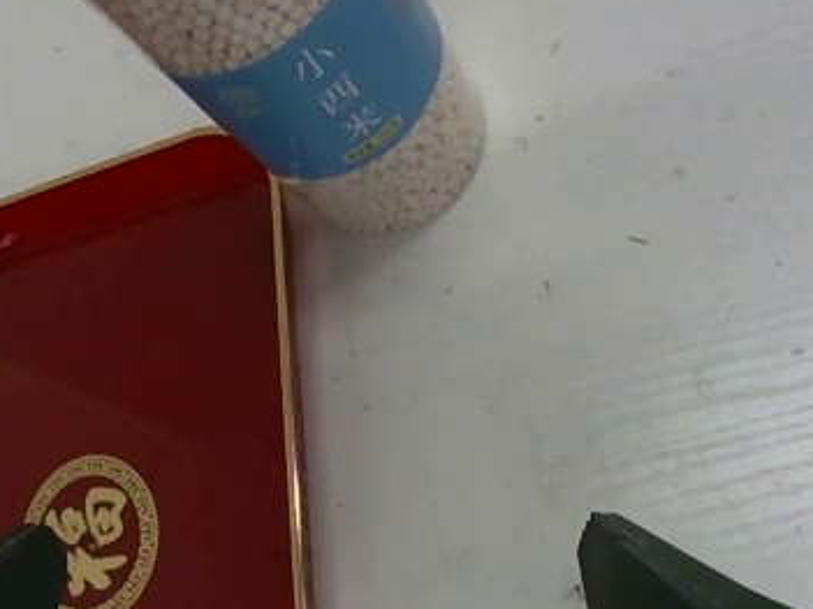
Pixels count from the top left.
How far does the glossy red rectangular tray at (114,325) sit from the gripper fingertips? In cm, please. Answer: I'd put it at 17.8 cm.
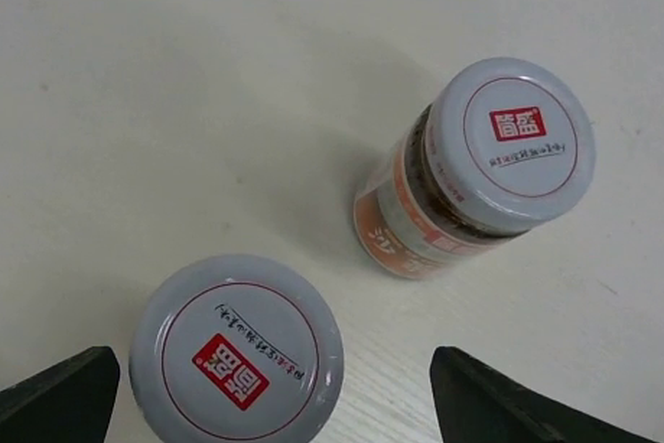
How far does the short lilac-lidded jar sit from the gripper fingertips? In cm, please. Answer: I'd put it at 1.2 cm.
